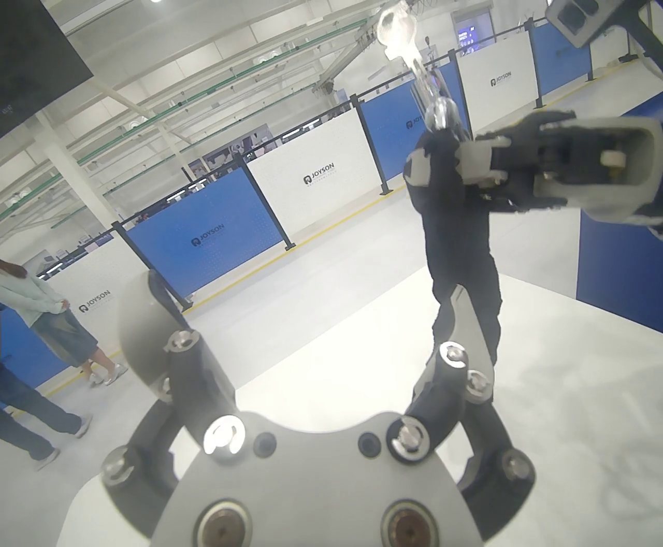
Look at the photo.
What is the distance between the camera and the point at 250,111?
4.94 metres

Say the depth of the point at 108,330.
2.81 metres

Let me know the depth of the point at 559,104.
3.10 metres

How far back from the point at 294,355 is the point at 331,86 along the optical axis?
4.57 metres

